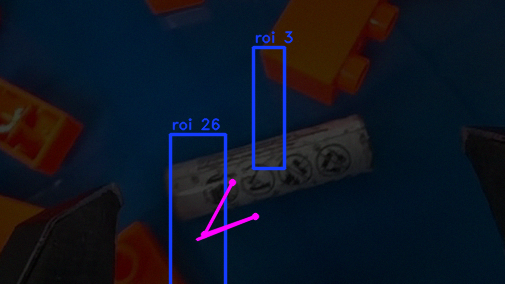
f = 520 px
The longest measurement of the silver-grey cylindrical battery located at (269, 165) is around five centimetres.
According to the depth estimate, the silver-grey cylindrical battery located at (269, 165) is twelve centimetres from the camera.
